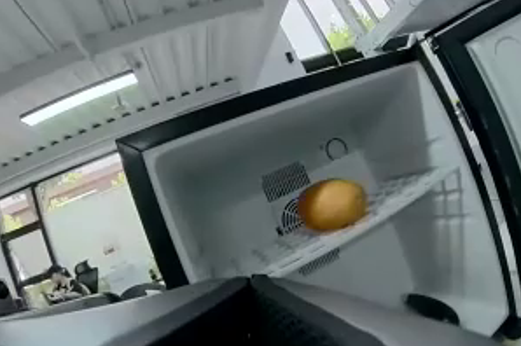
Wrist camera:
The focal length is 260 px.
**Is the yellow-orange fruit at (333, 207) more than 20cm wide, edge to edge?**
No.

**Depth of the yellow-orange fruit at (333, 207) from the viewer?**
~28.4cm.

